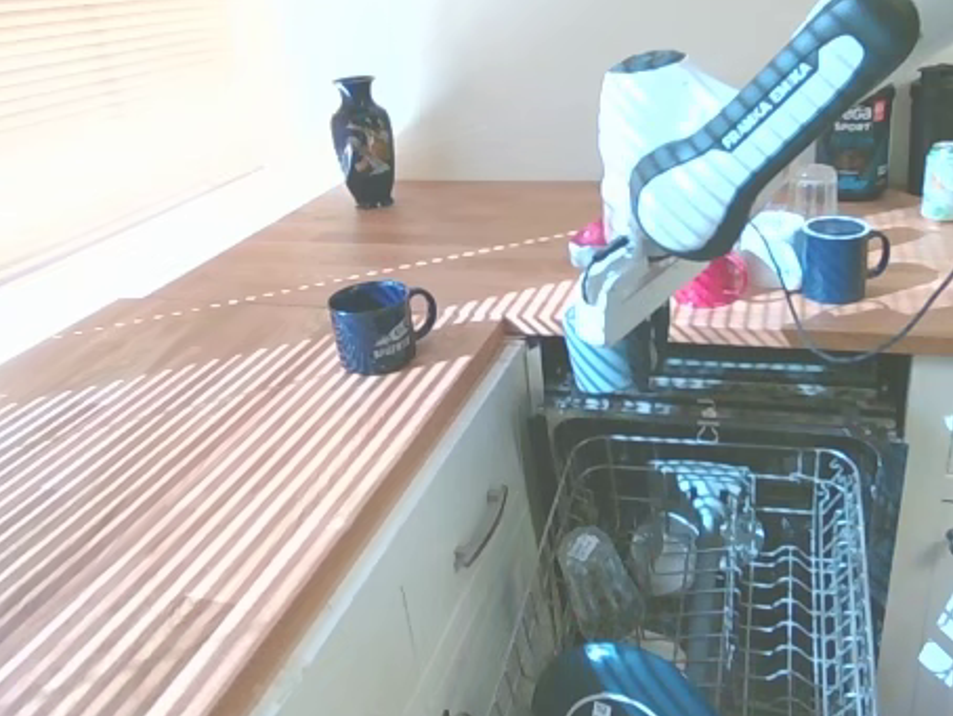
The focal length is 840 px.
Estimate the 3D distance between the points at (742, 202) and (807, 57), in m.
0.113
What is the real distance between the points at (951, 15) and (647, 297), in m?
0.377
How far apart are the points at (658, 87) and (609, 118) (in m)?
0.052
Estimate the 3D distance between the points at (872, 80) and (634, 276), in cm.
30.4
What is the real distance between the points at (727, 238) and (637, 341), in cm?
25.5
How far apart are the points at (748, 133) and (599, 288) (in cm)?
22.7
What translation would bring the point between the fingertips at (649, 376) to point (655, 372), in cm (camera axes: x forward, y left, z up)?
-0.7, -0.6, 0.5
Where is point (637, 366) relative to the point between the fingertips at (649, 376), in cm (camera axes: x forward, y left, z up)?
-1.5, 1.5, 1.3
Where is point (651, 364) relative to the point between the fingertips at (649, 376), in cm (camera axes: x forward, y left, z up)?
-2.7, 0.1, 1.6
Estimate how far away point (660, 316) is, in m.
0.870
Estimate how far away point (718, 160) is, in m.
0.610
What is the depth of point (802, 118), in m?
0.574
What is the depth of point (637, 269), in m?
0.791
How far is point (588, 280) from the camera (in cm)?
75.9
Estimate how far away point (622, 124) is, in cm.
72.5
